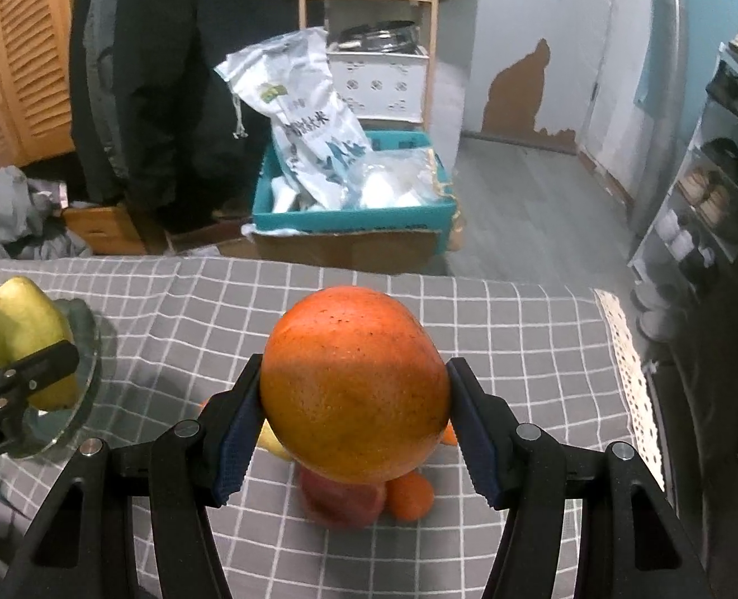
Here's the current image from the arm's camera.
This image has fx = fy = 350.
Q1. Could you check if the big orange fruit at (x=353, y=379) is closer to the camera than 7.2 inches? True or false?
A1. True.

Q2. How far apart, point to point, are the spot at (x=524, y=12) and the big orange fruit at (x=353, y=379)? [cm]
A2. 171.6

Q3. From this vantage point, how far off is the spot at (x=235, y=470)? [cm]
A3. 7.2

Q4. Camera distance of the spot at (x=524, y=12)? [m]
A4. 1.003

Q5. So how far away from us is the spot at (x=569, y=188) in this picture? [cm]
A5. 131.4

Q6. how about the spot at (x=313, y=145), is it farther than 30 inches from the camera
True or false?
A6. False.

